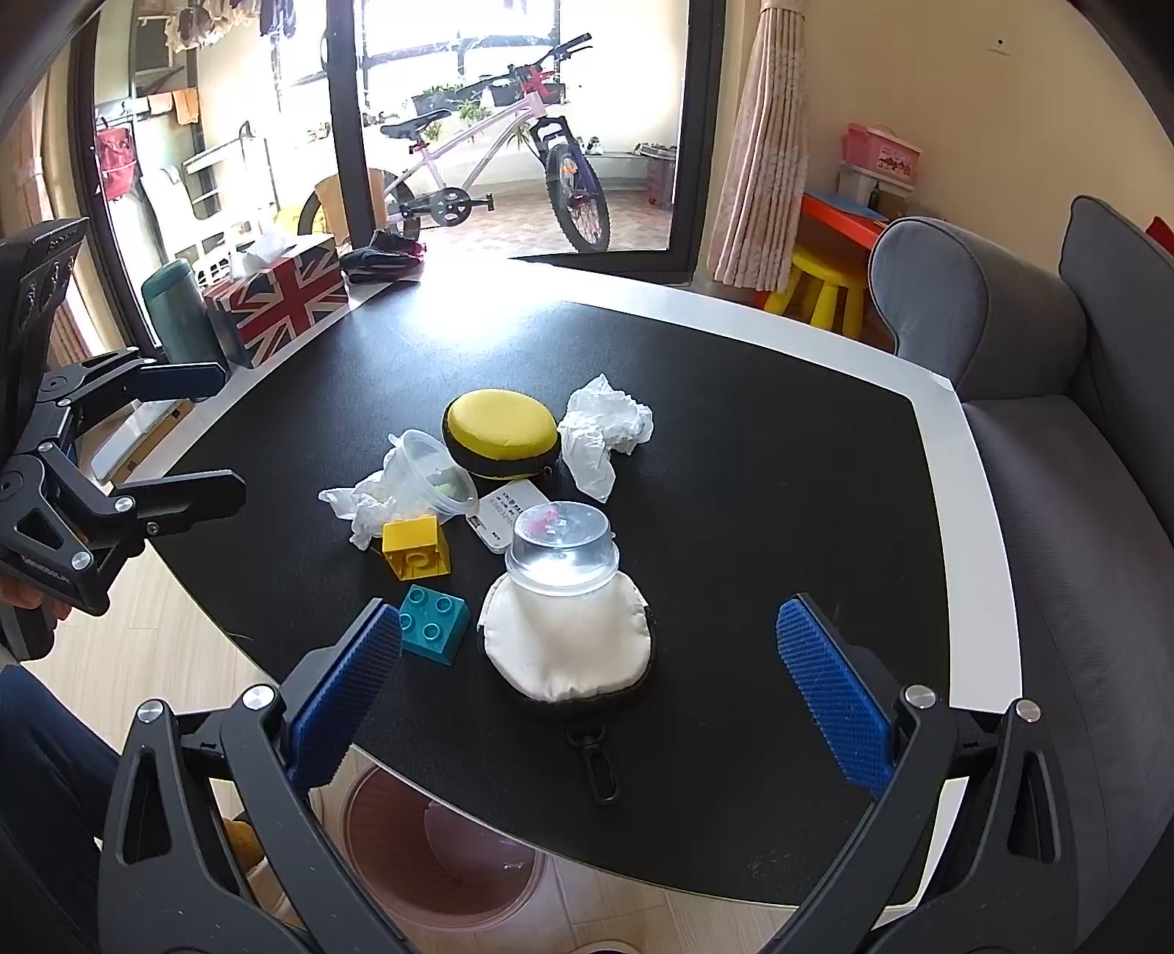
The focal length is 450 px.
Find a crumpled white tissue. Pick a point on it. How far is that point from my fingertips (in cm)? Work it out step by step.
Where the fingertips would meet: at (590, 600), depth ≈ 12.9 cm
Crumpled white tissue: at (602, 428), depth ≈ 28.8 cm
Ahead = object depth - fingertip depth = 28.8 - 12.9 = 15.9 cm
Right of the fingertips ≈ 0.9 cm
Down from the fingertips ≈ -6.7 cm
Distance = √(ahead² + right² + down²) = √(15.9² + 0.9² + (-6.7)²) = 17.3 cm
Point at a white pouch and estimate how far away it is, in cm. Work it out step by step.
Position in the image: (569, 641)
Edges: (482, 640), (652, 636)
Size in pixels = √((652 - 482)² + (640 - 636)²) = 170 px
Actual size ≈ 8.1 cm
Distance = focal length · actual size / size in pixels = 450 · 8.1 / 170 = 21.4 cm
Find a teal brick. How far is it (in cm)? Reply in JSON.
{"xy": [433, 624], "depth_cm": 20.0}
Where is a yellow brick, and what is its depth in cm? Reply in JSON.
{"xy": [415, 547], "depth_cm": 22.1}
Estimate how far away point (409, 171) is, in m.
1.247
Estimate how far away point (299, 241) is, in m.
0.431
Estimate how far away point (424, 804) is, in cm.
45.6
